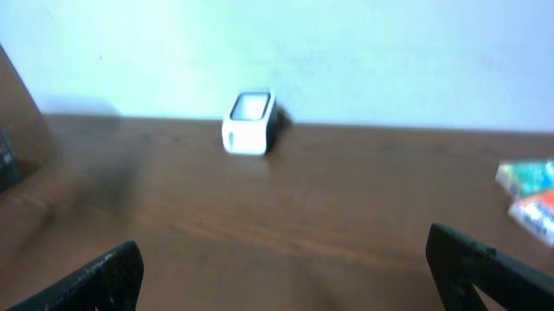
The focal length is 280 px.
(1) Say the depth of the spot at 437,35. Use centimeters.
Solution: 46.8cm
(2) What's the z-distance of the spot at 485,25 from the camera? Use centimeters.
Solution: 44.3cm
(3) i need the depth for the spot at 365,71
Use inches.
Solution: 20.9in
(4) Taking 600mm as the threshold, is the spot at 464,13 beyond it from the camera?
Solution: no
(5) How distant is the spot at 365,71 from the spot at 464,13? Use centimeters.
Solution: 17.0cm
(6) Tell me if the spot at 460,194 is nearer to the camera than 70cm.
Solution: yes
